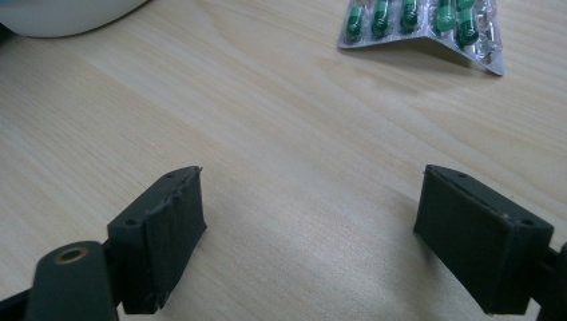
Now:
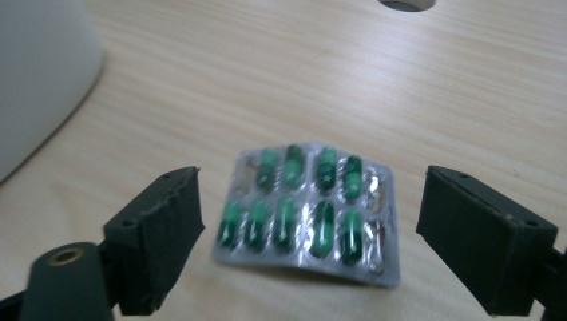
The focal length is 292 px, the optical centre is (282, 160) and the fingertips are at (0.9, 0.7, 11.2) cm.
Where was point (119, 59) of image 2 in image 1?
out of view
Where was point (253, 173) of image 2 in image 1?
out of view
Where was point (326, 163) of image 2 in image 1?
out of view
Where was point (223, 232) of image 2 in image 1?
[351, 24]
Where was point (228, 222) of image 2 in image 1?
[355, 16]
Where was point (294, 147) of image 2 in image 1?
out of view
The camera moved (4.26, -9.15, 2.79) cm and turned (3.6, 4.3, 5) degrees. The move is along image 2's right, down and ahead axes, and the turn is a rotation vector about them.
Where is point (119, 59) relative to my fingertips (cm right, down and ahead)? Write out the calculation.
In image 1: out of view, so can't triangulate
Depth: about 19.4 cm
Right of the camera: about -11.0 cm
Down from the camera: about -6.8 cm
Offset = (right, down, depth) - fingertips = (-11.0, -6.8, 19.4) - (0.9, 0.7, 11.2) = (-11.9, -7.5, 8.2) cm
Would the fingertips close on that exact spot? no
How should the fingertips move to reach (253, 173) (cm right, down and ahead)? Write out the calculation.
In image 1: out of view, so can't triangulate
Depth: about 13.9 cm
Right of the camera = (x - centre x) * depth / focal length = (253 - 282) * 13.9 / 292 = -1.4 cm
Down from the camera = (y - centre y) * depth / focal length = (173 - 160) * 13.9 / 292 = 0.6 cm
Offset = (right, down, depth) - fingertips = (-1.4, 0.6, 13.9) - (0.9, 0.7, 11.2) = (-2.3, -0.1, 2.7) cm
Would the fingertips close on that exact spot? no
